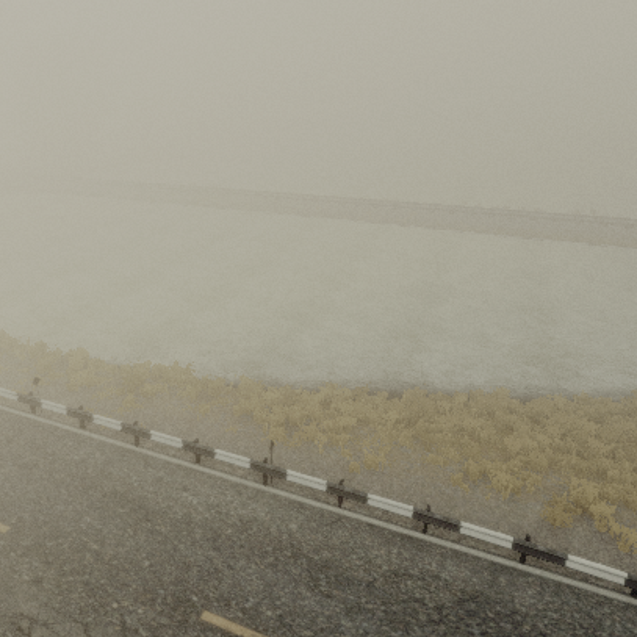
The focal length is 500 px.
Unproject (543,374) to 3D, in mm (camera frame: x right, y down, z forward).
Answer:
(8235, 1906, 20619)

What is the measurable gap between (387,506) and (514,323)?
1483 centimetres

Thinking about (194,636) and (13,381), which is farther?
(13,381)

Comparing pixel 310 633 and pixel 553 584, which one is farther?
pixel 553 584

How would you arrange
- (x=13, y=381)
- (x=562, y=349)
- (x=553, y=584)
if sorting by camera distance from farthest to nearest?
(x=562, y=349) → (x=13, y=381) → (x=553, y=584)

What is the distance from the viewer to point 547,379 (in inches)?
798

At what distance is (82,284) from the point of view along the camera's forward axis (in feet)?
89.6

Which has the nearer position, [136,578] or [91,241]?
[136,578]

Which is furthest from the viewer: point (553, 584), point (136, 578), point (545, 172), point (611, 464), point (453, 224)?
point (545, 172)

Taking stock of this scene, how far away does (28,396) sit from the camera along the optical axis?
589 inches

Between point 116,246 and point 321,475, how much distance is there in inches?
1030

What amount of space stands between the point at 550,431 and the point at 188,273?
2060 centimetres

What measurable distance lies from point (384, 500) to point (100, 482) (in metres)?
7.22

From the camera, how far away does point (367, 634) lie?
10478 mm

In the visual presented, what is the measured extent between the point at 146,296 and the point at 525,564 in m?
20.4

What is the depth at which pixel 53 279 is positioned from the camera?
91.0ft

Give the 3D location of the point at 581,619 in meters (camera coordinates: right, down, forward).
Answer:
(4.91, 5.65, 11.34)

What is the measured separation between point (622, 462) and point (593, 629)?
5825 mm
